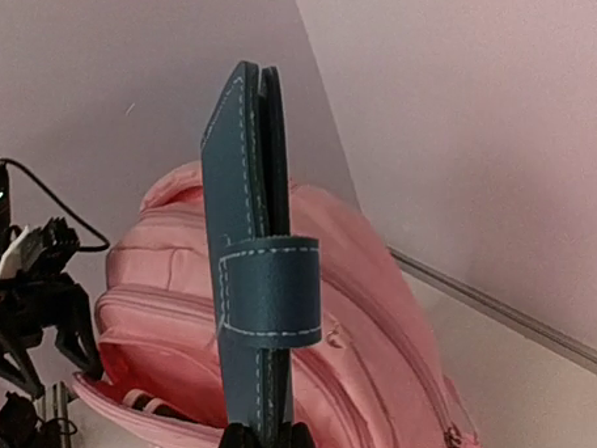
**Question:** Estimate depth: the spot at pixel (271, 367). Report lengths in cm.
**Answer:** 8.9cm

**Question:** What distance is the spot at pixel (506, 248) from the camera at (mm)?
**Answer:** 643mm

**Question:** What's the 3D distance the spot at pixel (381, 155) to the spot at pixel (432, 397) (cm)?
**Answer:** 60.3cm

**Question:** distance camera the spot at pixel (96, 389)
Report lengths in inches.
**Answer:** 12.7in

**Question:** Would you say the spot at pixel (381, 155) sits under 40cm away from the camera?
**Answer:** No

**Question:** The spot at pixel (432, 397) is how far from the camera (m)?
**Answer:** 0.297m

